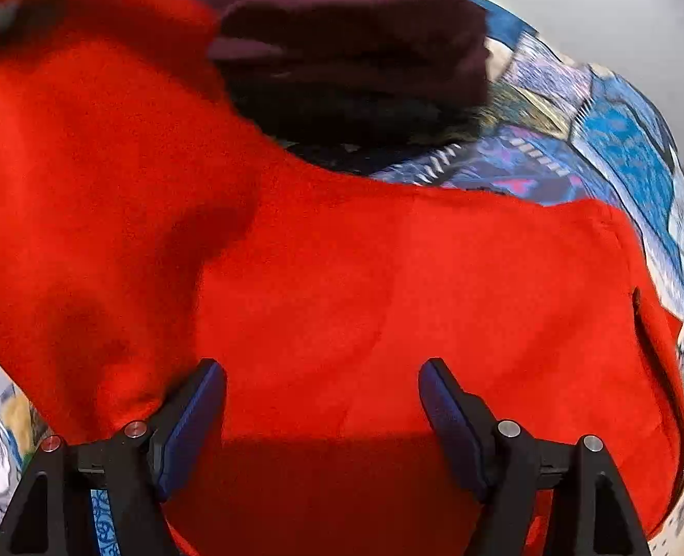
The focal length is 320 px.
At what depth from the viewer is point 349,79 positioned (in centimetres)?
20.0

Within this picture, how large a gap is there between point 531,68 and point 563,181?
0.36 meters

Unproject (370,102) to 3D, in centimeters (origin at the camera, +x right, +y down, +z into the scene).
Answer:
(2.4, -13.9, 22.4)

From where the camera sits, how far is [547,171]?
0.22 m

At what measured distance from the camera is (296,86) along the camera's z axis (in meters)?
0.21

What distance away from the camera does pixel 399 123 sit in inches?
9.73

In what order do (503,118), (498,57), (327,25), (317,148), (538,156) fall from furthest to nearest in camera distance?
(498,57), (317,148), (503,118), (538,156), (327,25)

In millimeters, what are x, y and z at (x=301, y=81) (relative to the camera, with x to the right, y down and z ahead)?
(-28, -146, 203)

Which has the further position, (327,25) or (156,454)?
(327,25)

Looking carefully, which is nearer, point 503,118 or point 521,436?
point 521,436

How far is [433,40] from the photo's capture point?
0.16 m

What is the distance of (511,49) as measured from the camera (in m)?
0.40

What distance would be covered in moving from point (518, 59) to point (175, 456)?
645mm

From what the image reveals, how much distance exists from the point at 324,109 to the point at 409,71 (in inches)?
3.68

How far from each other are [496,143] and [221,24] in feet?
0.82

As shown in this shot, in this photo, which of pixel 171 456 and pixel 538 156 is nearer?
pixel 171 456

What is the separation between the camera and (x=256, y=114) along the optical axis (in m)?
0.32

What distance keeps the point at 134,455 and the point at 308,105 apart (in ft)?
0.92

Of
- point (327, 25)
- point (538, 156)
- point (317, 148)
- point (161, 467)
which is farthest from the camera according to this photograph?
point (317, 148)

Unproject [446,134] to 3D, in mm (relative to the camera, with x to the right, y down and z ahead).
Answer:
(97, -131, 259)

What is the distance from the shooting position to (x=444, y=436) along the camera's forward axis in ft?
0.29

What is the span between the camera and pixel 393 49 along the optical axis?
17.3 cm
